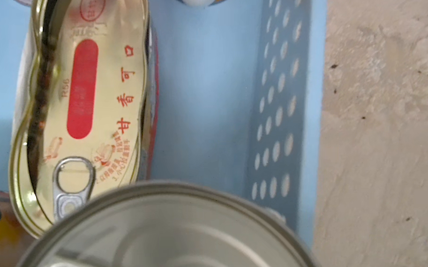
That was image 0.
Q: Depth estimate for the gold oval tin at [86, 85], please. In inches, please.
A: The depth is 6.3 inches.
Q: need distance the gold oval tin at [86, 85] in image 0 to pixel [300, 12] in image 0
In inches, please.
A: roughly 4.2 inches
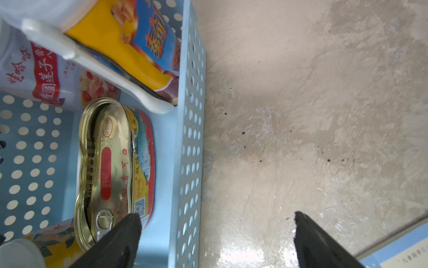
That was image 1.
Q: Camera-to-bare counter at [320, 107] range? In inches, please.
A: Around 7.2 inches.
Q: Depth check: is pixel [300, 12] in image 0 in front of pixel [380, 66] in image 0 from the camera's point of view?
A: yes
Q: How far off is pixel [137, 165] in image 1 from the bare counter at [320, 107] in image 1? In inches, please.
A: About 8.0 inches apart.
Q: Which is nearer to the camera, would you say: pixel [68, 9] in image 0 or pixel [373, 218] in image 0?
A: Pixel [68, 9] in image 0, it seems.
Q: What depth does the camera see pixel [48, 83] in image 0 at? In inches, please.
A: Roughly 6.3 inches.
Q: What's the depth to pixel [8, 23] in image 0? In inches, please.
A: Its depth is about 8.1 inches.
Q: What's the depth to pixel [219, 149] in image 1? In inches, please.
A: That's 8.0 inches.
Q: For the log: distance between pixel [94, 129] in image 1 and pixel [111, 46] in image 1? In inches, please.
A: Around 4.9 inches.
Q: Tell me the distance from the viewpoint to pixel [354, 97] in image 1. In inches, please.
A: The camera is 7.0 inches from pixel [354, 97] in image 1.
